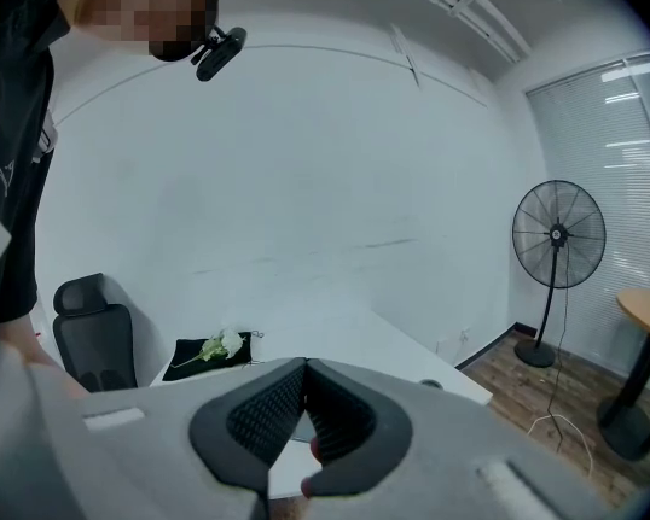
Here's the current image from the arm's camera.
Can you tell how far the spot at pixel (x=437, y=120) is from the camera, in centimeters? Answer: 87.0 cm
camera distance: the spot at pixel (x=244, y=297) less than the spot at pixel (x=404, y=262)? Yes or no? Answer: yes
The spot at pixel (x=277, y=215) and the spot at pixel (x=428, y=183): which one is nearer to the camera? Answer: the spot at pixel (x=277, y=215)
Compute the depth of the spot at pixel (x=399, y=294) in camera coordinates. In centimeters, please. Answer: 88.9 cm
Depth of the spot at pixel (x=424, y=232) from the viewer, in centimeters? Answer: 89.4 cm
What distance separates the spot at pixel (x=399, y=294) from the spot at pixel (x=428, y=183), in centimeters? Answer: 60.3 cm
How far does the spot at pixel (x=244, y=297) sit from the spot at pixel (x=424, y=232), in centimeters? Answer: 91.7 cm
